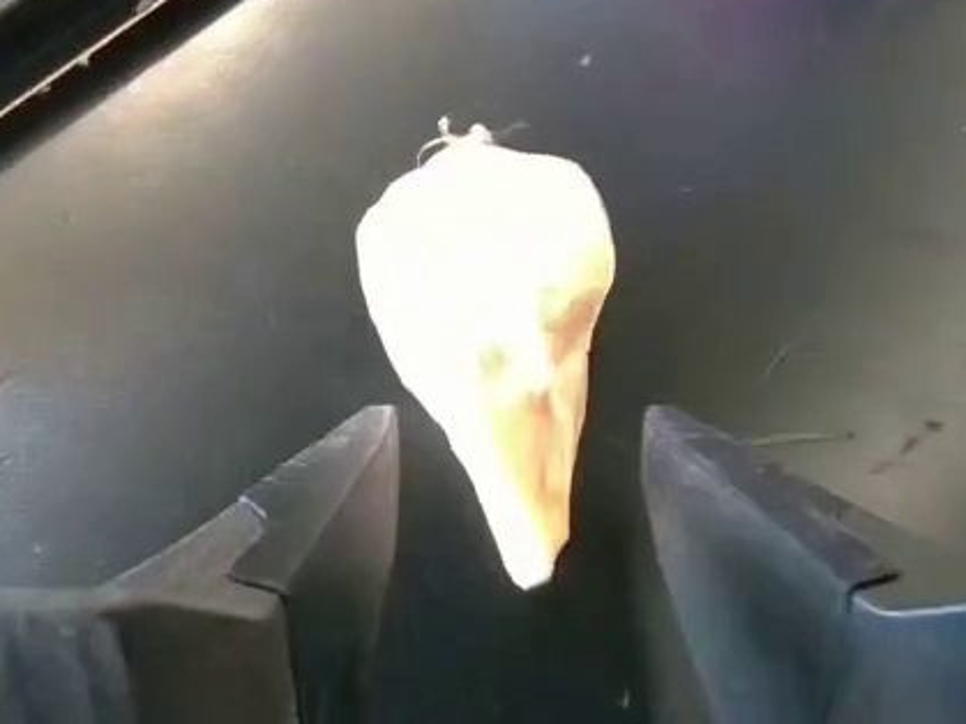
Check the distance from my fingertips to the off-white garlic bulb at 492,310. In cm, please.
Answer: 2.3 cm
